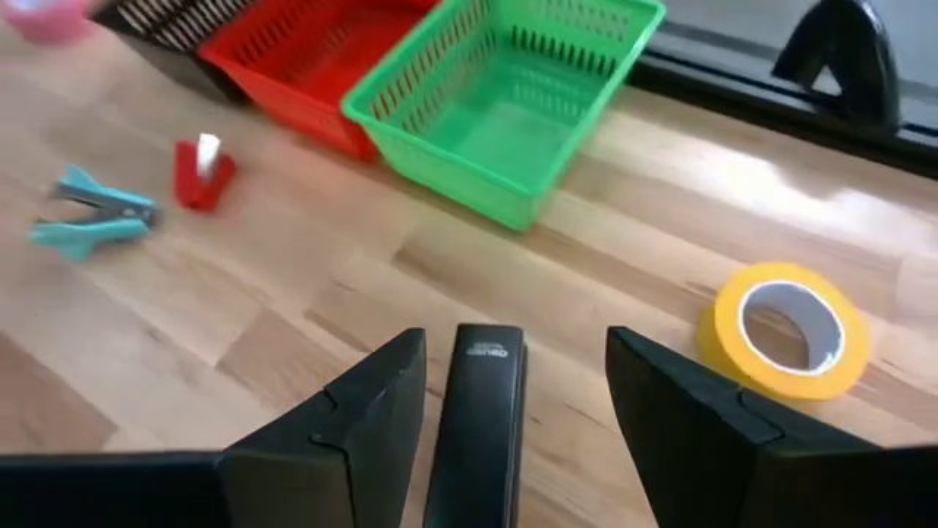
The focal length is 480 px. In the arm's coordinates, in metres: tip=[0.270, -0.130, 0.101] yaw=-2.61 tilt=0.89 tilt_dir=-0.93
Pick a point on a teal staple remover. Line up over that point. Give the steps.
Teal staple remover: pixel (126, 210)
Where the gripper would land: (537, 439)
Offset right in the image ~ -0.235 m
Offset up in the image ~ 0.129 m
Image right, in the arm's axes = (cos(yaw), sin(yaw)) = (cos(-2.61), sin(-2.61)) = (-0.862, -0.507)
Image up, in the arm's axes = (-sin(yaw), cos(yaw)) = (0.507, -0.862)
Move = offset right * image right + offset up * image up = -0.235 * (-0.862, -0.507) + 0.129 * (0.507, -0.862) = (0.268, 0.008) m
New position = tip + move = (0.270, -0.130) + (0.268, 0.008) = (0.538, -0.122) m
Distance to move = sqrt(0.268**2 + 0.008**2) = 0.268 m
Lined up already (within 0.02 m)? 0.268 >= 0.02, so no
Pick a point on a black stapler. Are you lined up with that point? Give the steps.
Black stapler: pixel (484, 404)
Where the gripper would land: (537, 439)
Offset right in the image ~ -0.018 m
Offset up in the image ~ 0.006 m
Image right, in the arm's axes = (cos(yaw), sin(yaw)) = (cos(-2.61), sin(-2.61)) = (-0.862, -0.507)
Image up, in the arm's axes = (-sin(yaw), cos(yaw)) = (0.507, -0.862)
Move = offset right * image right + offset up * image up = -0.018 * (-0.862, -0.507) + 0.006 * (0.507, -0.862) = (0.019, 0.004) m
New position = tip + move = (0.270, -0.130) + (0.019, 0.004) = (0.289, -0.126) m
Distance to move = sqrt(0.019**2 + 0.004**2) = 0.019 m
Lined up (within 0.02 m)? 0.019 < 0.02, so yes
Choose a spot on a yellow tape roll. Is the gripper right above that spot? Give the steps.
Yellow tape roll: pixel (786, 330)
Where the gripper would land: (537, 439)
Offset right in the image ~ 0.119 m
Offset up in the image ~ 0.046 m
Image right, in the arm's axes = (cos(yaw), sin(yaw)) = (cos(-2.61), sin(-2.61)) = (-0.862, -0.507)
Image up, in the arm's axes = (-sin(yaw), cos(yaw)) = (0.507, -0.862)
Move = offset right * image right + offset up * image up = 0.119 * (-0.862, -0.507) + 0.046 * (0.507, -0.862) = (-0.079, -0.100) m
New position = tip + move = (0.270, -0.130) + (-0.079, -0.100) = (0.191, -0.230) m
Distance to move = sqrt((-0.079)**2 + (-0.100)**2) = 0.127 m
Lined up (within 0.02 m)? 0.127 >= 0.02, so no
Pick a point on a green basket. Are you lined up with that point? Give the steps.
Green basket: pixel (504, 88)
Where the gripper would land: (537, 439)
Offset right in the image ~ -0.008 m
Offset up in the image ~ 0.217 m
Image right, in the arm's axes = (cos(yaw), sin(yaw)) = (cos(-2.61), sin(-2.61)) = (-0.862, -0.507)
Image up, in the arm's axes = (-sin(yaw), cos(yaw)) = (0.507, -0.862)
Move = offset right * image right + offset up * image up = -0.008 * (-0.862, -0.507) + 0.217 * (0.507, -0.862) = (0.117, -0.183) m
New position = tip + move = (0.270, -0.130) + (0.117, -0.183) = (0.387, -0.313) m
Distance to move = sqrt(0.117**2 + (-0.183)**2) = 0.217 m
Lined up (within 0.02 m)? 0.217 >= 0.02, so no
